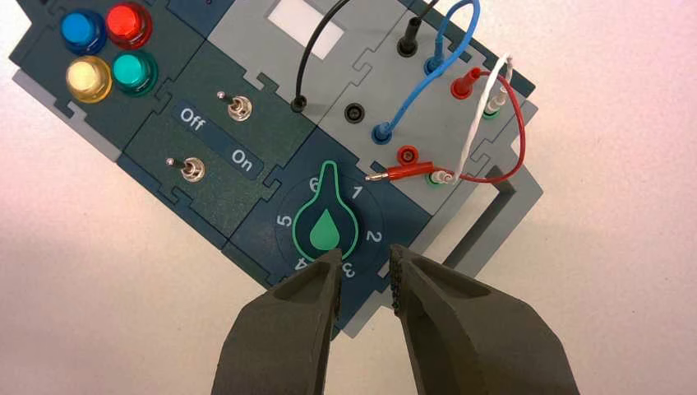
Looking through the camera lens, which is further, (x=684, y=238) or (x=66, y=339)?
(x=66, y=339)

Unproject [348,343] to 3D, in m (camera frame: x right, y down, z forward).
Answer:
(0.002, 0.139, 0.327)

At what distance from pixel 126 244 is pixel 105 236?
22mm

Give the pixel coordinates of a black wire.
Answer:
(309, 46)

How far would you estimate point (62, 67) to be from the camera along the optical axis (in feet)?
0.81

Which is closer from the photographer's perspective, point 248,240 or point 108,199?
point 248,240

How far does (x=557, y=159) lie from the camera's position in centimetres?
31.1

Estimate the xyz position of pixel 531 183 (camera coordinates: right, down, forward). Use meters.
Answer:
(0.122, -0.008, 0.230)

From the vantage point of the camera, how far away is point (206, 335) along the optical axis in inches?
13.15

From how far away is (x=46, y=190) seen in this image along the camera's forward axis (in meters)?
0.34

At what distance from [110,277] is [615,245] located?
47.4 centimetres

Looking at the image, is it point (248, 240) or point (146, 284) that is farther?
point (146, 284)

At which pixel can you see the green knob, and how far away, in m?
[326,223], 0.217 m

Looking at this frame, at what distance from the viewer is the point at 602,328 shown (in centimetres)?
31.3

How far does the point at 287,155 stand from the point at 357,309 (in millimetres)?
115

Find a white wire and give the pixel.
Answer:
(476,123)

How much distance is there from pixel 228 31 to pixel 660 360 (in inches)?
17.83

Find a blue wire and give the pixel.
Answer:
(428, 82)

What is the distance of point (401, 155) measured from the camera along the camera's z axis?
232mm

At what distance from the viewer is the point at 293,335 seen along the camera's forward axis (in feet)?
0.24

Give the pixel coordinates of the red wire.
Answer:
(522, 123)

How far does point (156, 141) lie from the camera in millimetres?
244

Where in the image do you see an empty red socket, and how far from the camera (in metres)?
(406,153), 0.232 metres
